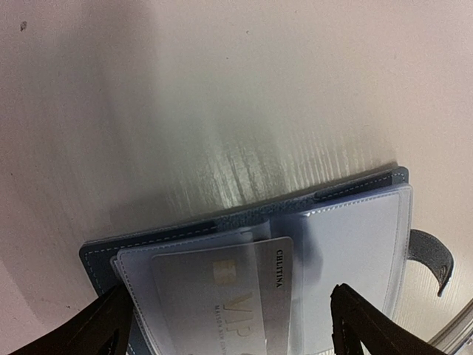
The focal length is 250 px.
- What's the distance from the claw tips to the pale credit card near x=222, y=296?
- 0.2 in
